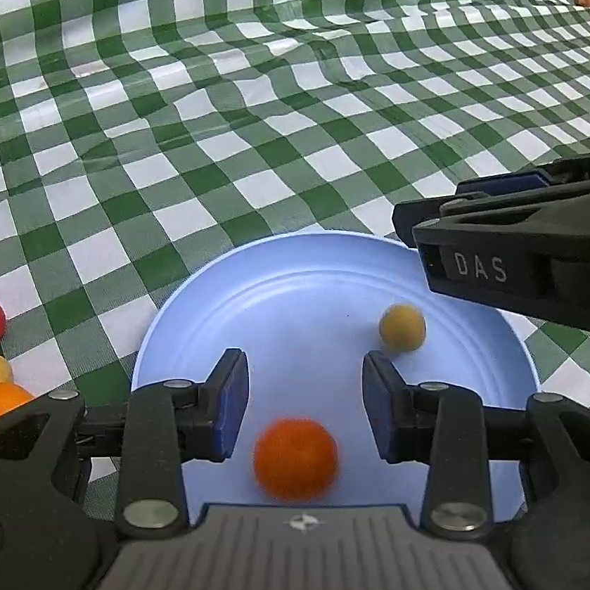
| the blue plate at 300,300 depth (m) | 0.300 |
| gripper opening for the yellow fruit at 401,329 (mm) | 25 |
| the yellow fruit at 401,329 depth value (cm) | 27.1 |
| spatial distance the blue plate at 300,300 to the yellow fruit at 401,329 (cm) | 6.3 |
